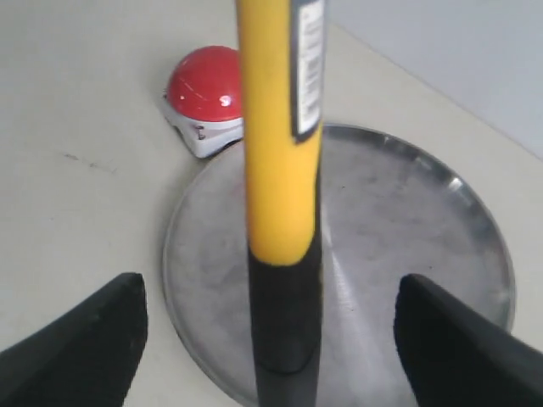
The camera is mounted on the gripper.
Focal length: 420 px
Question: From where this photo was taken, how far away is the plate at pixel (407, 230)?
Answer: 36.6 cm

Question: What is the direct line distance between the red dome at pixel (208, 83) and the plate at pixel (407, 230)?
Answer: 22.1 cm

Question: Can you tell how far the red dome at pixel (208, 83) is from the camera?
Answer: 38.2 cm

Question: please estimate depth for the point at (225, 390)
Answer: 27.4 cm

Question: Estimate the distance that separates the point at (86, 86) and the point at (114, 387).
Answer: 44.4 cm

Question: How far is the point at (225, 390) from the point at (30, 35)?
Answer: 49.9 cm

